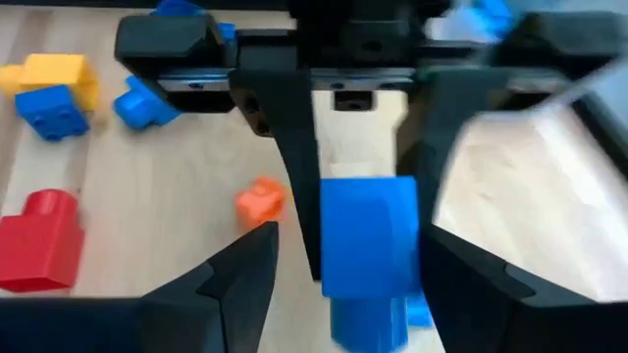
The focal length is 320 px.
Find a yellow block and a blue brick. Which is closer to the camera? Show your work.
Yellow block: at (49, 70), depth ≈ 23.8 cm
Blue brick: at (369, 207), depth ≈ 10.8 cm
Depths: 10.8 < 23.8
Closer to the camera: blue brick
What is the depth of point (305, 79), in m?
0.110
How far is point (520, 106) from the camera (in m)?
0.157
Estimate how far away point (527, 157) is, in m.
0.322
